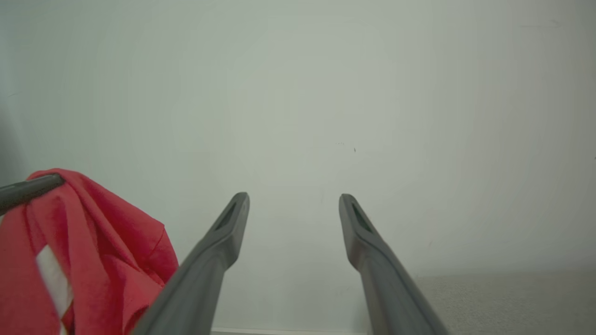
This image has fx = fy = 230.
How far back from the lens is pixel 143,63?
About 573 mm.
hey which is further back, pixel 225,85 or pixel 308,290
Pixel 308,290.
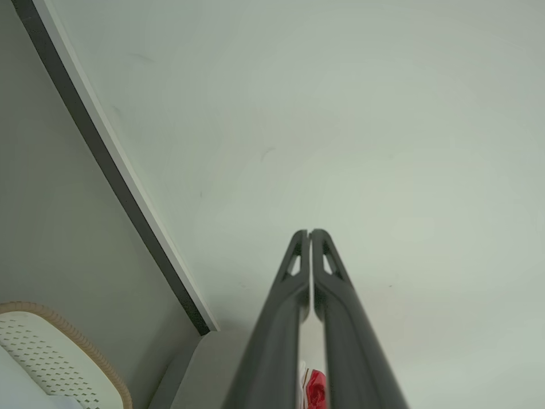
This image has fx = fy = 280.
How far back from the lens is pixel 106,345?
About 581 mm.
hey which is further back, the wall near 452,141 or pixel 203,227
Pixel 203,227.
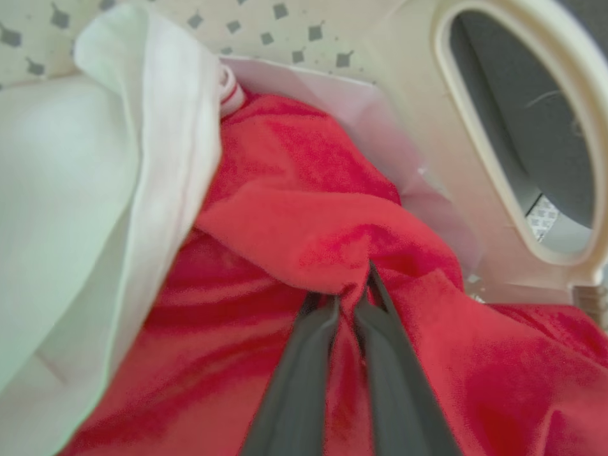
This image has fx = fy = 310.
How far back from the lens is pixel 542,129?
About 189 mm.
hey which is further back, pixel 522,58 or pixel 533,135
Pixel 533,135.
